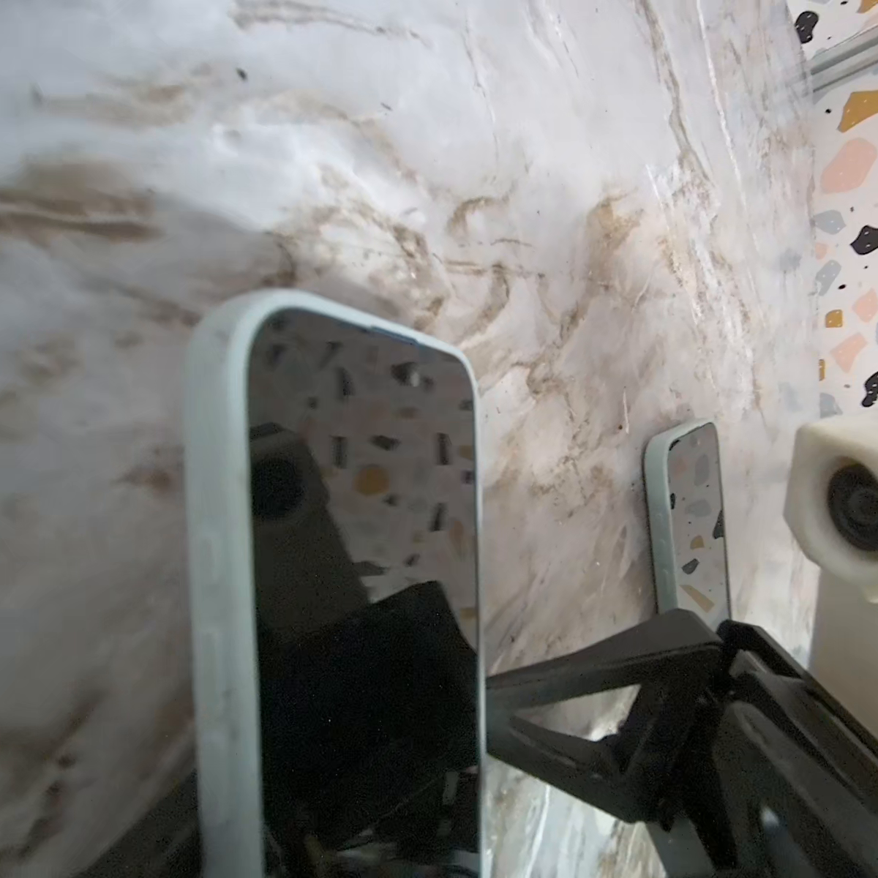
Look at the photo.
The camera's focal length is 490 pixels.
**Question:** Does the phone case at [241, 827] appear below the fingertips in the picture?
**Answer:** yes

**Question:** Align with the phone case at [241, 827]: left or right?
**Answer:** left

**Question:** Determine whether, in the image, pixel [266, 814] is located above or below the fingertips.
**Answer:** below

